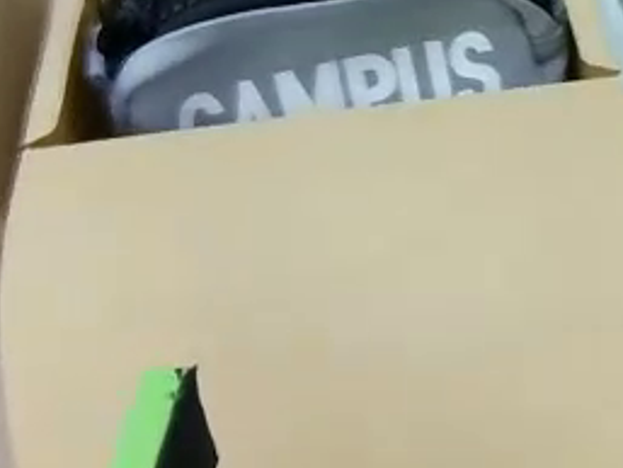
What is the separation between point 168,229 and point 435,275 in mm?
98

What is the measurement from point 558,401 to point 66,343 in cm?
17.0

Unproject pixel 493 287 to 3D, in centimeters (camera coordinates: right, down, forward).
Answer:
(6.1, 1.8, 29.1)

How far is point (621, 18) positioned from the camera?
0.631 metres

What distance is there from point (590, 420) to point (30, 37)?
1.185 feet

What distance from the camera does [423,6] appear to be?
1.234 feet

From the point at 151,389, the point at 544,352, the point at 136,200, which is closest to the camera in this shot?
the point at 151,389

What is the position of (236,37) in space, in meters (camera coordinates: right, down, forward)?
(-0.033, -0.084, 0.375)

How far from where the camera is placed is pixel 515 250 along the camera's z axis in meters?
0.295

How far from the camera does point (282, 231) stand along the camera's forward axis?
12.31 inches

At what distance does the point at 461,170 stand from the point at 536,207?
0.101 ft

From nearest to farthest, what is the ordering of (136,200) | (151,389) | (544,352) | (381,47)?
(151,389) < (544,352) < (136,200) < (381,47)

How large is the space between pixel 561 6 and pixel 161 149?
0.176m

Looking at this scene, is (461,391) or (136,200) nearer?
(461,391)

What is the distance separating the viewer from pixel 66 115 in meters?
0.363

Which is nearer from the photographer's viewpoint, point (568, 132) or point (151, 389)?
point (151, 389)

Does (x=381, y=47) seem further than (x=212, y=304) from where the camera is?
Yes

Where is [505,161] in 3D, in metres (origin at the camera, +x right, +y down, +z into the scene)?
(0.070, -0.026, 0.311)

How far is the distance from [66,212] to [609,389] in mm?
205

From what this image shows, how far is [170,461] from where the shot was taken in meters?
0.118

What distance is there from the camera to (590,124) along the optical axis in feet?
1.025

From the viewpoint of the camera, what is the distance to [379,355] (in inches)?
11.34

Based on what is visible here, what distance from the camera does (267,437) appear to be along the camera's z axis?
0.285 metres
